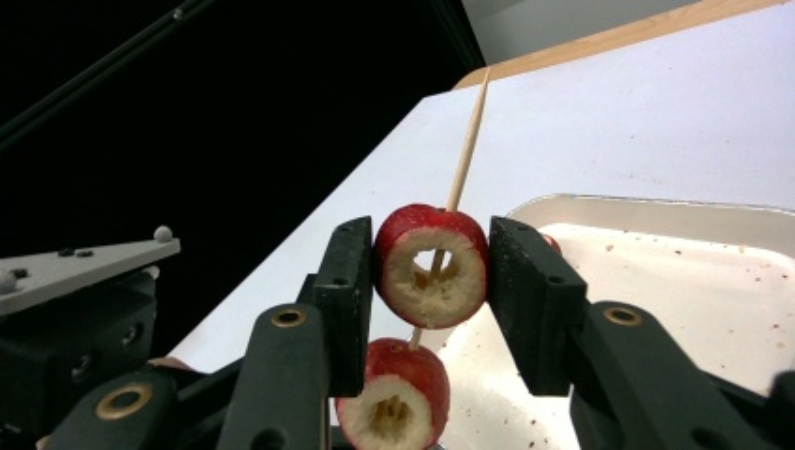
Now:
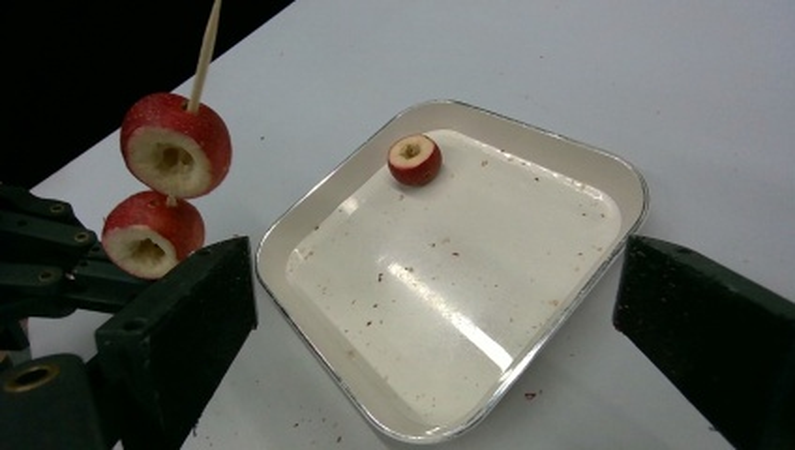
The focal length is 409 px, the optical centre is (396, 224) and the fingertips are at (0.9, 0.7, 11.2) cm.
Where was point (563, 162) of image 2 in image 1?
[704, 228]
